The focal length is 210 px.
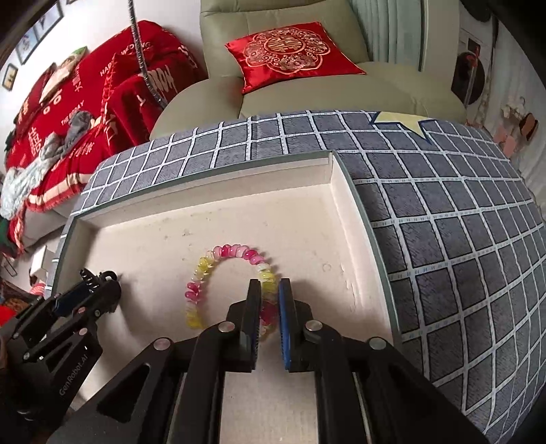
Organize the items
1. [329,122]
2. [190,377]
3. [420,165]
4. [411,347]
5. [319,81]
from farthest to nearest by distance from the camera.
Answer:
1. [319,81]
2. [329,122]
3. [420,165]
4. [411,347]
5. [190,377]

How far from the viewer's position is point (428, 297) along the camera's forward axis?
0.11 m

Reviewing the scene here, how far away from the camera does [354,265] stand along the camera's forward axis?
13.1cm

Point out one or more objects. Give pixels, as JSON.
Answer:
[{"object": "beaded bracelet", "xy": [217, 270]}]

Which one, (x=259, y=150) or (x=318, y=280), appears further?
(x=259, y=150)

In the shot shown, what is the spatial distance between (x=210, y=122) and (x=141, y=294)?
1.354 ft

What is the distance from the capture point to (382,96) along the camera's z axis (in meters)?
0.41

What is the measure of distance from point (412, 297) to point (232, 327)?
120 millimetres

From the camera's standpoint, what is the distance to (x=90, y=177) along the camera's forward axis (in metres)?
0.28

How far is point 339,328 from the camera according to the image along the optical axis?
11.3 cm

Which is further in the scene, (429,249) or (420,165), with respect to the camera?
(420,165)

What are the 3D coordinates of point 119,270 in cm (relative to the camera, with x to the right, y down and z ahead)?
(-14.0, 3.5, 16.1)

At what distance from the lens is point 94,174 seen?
276mm

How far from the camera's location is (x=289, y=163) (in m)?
0.15

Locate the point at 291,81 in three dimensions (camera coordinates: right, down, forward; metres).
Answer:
(0.076, -0.467, 0.519)

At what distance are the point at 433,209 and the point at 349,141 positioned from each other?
0.374 feet

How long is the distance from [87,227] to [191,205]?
0.15m

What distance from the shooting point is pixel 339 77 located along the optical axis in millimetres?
489
